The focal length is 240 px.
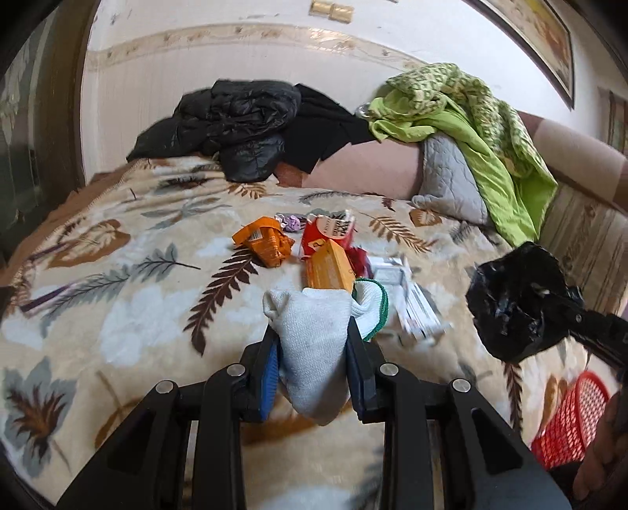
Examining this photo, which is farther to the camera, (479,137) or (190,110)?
(479,137)

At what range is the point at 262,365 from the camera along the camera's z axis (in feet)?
0.267

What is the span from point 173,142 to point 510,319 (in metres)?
0.768

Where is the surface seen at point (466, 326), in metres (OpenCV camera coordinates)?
(0.208, 0.088, 0.271)

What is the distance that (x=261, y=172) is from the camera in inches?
22.81

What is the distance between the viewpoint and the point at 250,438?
13.6cm

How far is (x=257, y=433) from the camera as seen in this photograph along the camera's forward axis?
0.140 m

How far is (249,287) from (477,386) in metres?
0.286

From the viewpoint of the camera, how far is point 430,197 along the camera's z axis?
0.636 metres

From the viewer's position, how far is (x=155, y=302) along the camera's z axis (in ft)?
0.714

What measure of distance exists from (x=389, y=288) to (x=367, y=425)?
144 mm

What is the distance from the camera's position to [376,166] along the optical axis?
691 millimetres

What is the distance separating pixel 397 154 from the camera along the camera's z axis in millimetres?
703

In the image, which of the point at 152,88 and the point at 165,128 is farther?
the point at 152,88

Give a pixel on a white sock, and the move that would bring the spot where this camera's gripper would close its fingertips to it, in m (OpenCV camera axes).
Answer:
[314,337], offset (0.001, -0.004, -0.038)

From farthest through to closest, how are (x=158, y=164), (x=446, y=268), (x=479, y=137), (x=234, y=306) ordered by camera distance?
(x=479, y=137)
(x=158, y=164)
(x=446, y=268)
(x=234, y=306)

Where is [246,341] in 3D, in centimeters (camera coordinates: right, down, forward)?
(-6.2, 7.5, 21.1)

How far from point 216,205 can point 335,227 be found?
268 mm

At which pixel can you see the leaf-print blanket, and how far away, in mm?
(130,298), 204 mm
